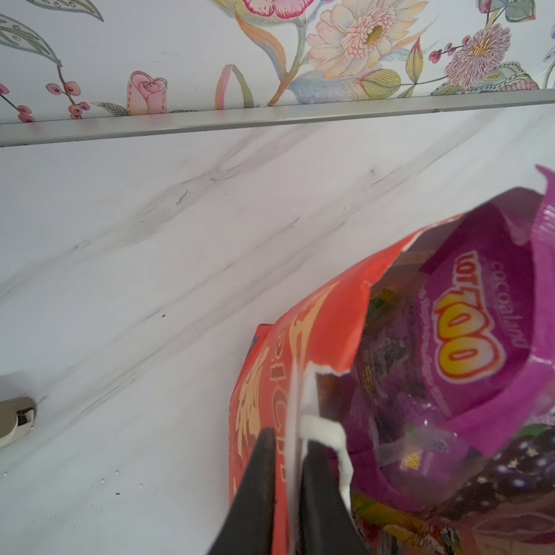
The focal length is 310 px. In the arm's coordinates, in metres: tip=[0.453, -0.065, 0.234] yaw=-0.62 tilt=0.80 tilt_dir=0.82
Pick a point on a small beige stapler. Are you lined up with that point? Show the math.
Small beige stapler: pixel (3, 421)
Spot straight below the gripper: (287, 447)
Error right in the image ≈ -0.205 m
Error up in the image ≈ -0.010 m, after correcting for the viewing angle (in raw pixels, the point is above the landing spot)
Image right, in the arm's axes = (cos(yaw), sin(yaw)) = (cos(-0.62), sin(-0.62)) = (0.814, -0.581)
Image up, in the arm's axes = (-sin(yaw), cos(yaw)) = (0.581, 0.814)
Move = error right * image right + error up * image up = -0.205 * (0.814, -0.581) + (-0.010) * (0.581, 0.814) = (-0.173, 0.111) m
Goal = tip + move = (0.453, -0.065) + (-0.173, 0.111) = (0.280, 0.046) m
Length of the move = sqrt((-0.173)^2 + 0.111^2) = 0.206 m
Lined up (within 0.02 m)? 0.206 >= 0.02, so no
